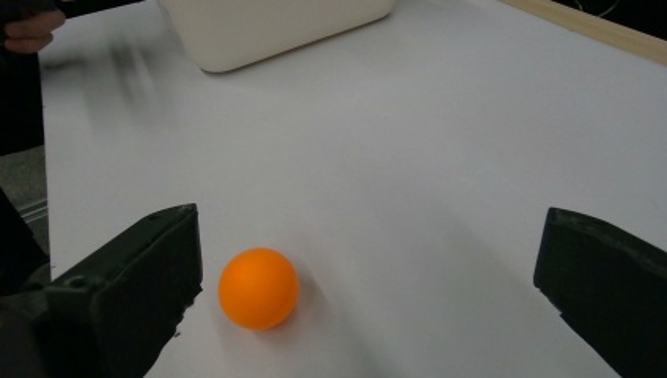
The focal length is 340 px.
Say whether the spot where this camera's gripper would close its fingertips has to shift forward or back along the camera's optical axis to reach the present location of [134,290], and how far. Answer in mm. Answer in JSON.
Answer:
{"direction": "back", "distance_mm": 49}

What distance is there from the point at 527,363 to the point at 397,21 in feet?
1.18

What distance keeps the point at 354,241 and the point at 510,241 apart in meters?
0.09

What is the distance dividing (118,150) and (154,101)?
0.220 ft

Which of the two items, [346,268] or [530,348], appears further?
[346,268]

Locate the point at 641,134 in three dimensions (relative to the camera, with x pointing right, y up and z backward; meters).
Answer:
(0.219, 0.038, -0.241)

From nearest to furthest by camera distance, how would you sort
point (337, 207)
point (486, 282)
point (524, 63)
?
point (486, 282), point (337, 207), point (524, 63)

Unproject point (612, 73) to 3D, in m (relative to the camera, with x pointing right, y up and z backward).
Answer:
(0.239, 0.099, -0.290)

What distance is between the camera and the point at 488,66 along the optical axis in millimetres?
314

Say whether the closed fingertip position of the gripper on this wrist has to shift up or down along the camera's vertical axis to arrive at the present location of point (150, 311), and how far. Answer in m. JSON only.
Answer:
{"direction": "down", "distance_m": 0.018}

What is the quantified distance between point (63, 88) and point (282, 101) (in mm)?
242

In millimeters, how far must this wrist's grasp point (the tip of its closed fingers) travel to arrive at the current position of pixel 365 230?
104

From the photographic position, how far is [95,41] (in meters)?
0.42

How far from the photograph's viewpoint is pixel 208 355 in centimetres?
17.6

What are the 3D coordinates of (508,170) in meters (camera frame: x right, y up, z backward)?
(0.120, 0.012, -0.232)

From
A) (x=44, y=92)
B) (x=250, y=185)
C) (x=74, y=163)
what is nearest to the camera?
(x=250, y=185)

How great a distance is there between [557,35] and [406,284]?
31.5 centimetres

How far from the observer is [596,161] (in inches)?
9.06

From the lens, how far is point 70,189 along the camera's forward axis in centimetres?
26.3

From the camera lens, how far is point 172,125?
303 millimetres

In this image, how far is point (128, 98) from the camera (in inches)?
13.21

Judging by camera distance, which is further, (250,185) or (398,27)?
(398,27)

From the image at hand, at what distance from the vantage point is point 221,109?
1.021 ft

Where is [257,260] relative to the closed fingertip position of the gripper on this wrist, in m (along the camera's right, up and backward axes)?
(-0.046, -0.028, -0.054)

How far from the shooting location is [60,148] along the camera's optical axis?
29.5 cm

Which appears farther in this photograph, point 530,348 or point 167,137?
point 167,137

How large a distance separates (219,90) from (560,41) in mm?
336
